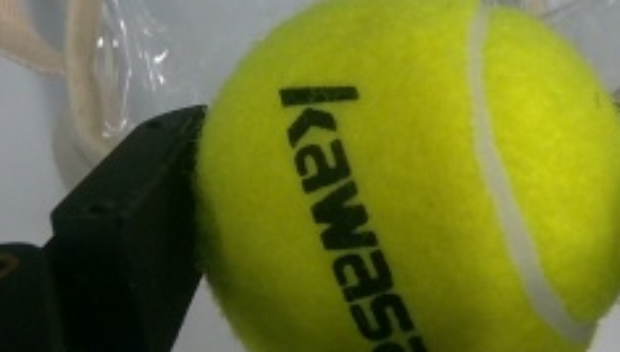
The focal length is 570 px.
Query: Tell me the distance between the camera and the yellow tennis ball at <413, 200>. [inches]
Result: ~2.7 inches
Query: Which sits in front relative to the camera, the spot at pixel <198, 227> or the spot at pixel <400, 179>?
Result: The spot at pixel <400, 179>
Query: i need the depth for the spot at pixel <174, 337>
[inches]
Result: ~3.4 inches
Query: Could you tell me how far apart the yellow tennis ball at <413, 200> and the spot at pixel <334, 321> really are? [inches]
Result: ~0.7 inches
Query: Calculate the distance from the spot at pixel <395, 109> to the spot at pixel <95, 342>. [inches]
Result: ~2.0 inches
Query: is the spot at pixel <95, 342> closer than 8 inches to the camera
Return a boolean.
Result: True
